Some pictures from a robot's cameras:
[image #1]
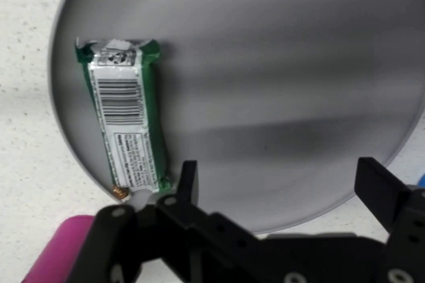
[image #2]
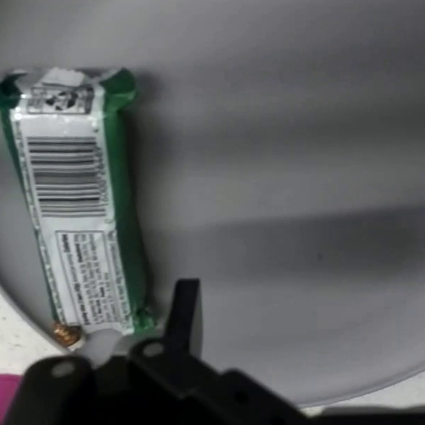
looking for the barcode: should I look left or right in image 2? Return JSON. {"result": "left"}
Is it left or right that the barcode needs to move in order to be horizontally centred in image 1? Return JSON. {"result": "right"}
